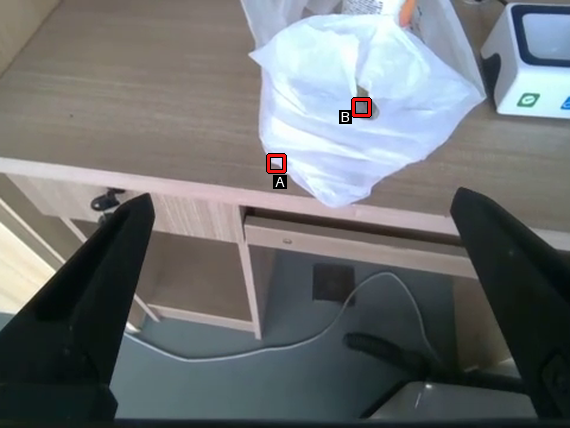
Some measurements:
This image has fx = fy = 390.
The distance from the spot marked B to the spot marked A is 0.10 m.
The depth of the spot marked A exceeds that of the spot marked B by 0.07 m.
